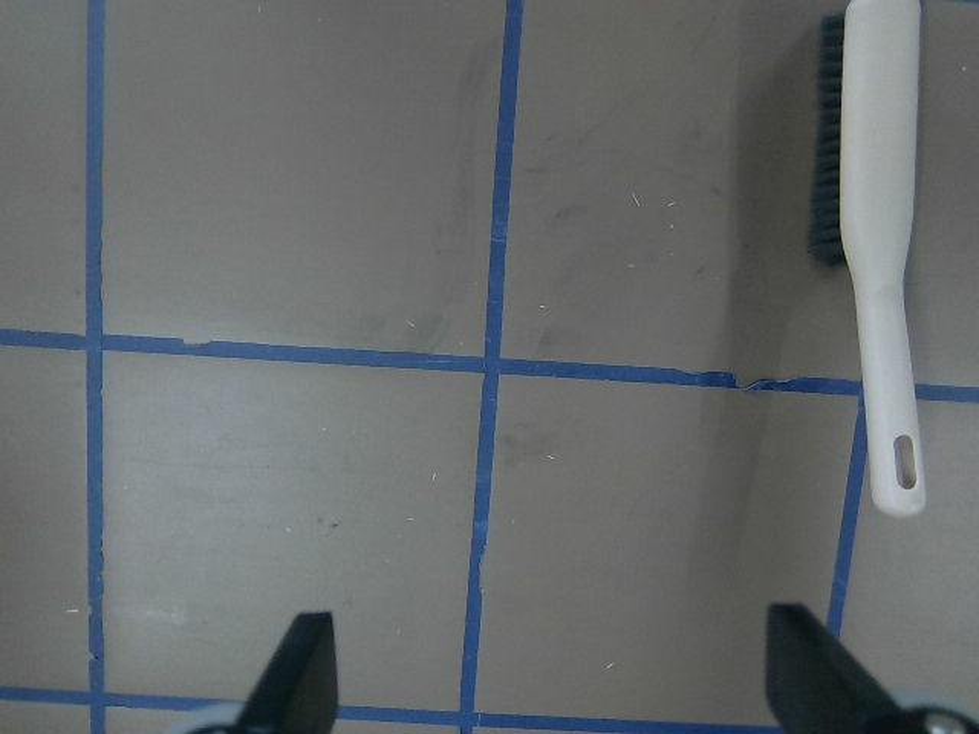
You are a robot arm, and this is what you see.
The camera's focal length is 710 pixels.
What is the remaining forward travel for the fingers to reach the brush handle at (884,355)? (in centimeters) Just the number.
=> 22.4
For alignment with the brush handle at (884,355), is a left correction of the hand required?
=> No.
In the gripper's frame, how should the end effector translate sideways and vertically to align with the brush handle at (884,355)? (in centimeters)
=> 19.4 to the right / 4.2 up
